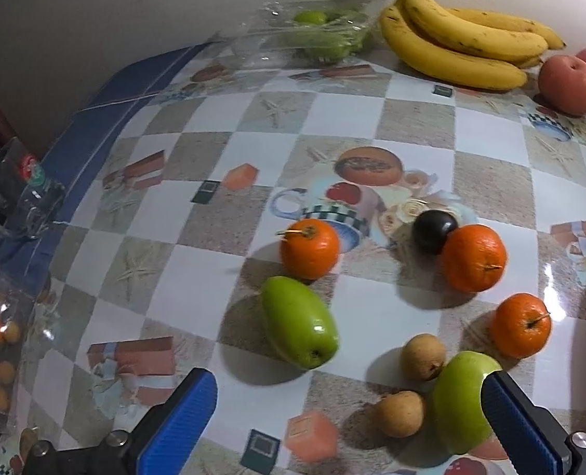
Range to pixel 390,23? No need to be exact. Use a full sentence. Looking through the camera, pixel 390,23 is about 28 centimetres away.
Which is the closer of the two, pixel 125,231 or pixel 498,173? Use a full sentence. When pixel 125,231 and pixel 498,173 are compared by distance to the camera, the closer is pixel 498,173.
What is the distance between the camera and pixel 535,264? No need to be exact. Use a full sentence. Pixel 535,264 appears at a camera distance of 17 centimetres.
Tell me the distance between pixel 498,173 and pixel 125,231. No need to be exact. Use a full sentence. The real-world distance between pixel 498,173 and pixel 125,231 is approximately 32 centimetres.
